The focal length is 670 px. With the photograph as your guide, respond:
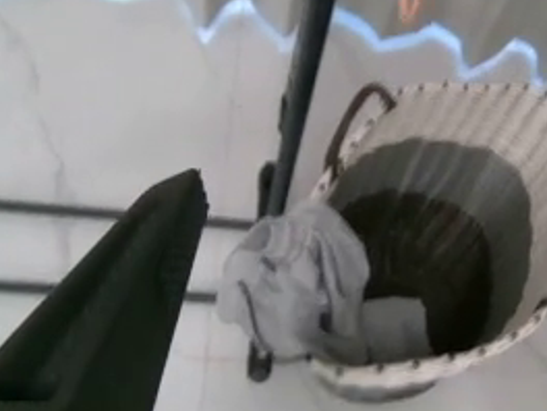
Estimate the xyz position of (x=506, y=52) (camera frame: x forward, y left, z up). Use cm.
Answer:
(152.1, -55.1, 36.3)

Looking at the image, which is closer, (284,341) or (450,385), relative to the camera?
(284,341)

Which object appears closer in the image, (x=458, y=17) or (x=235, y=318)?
(x=235, y=318)

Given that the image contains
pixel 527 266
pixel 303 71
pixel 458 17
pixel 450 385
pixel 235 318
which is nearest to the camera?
pixel 303 71

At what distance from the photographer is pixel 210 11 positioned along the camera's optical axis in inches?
56.30

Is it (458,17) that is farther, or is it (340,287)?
(458,17)

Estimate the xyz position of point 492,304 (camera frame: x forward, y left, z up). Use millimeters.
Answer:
(1065, -361, -164)

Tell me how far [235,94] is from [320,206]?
66.1 cm

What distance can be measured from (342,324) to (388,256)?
41.6 cm

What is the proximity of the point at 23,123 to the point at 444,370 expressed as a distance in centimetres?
93.7

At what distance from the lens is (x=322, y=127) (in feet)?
4.577

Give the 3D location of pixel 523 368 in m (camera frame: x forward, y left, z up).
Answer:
(1.206, -0.472, -0.310)

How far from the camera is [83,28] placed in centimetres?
143.8

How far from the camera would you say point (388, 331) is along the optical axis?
3.830 feet

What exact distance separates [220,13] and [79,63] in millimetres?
296

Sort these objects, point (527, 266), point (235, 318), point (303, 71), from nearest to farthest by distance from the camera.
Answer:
point (303, 71) < point (235, 318) < point (527, 266)

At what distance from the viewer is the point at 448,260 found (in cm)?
119.8

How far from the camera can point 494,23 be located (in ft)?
4.546

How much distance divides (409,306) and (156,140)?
0.575 m

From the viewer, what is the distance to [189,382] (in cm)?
115.7

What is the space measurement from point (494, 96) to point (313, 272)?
1.324 feet

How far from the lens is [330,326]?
2.650 ft

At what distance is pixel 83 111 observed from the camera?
4.466 ft
